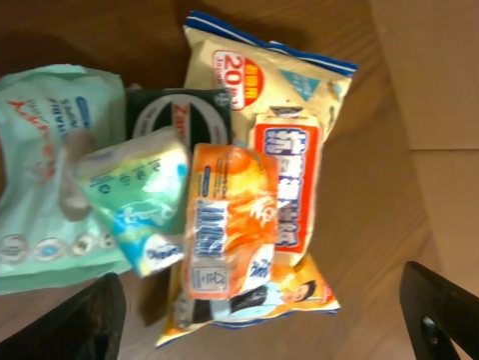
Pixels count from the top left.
- side offset from the jaws to the small tissue pack @ [133, 200] (cm; count left as positive): 5.9
- claw alignment to the yellow bag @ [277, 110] (cm; count left and down as positive): [-1.4, -2.3]
- fingertip centering move for the mint wipes pack @ [34, 180] (cm; use signs: + is left and down): [10.9, -0.4]
- the orange packet left or right of hand: left
- the dark box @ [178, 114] side relative to gripper (left/right): left
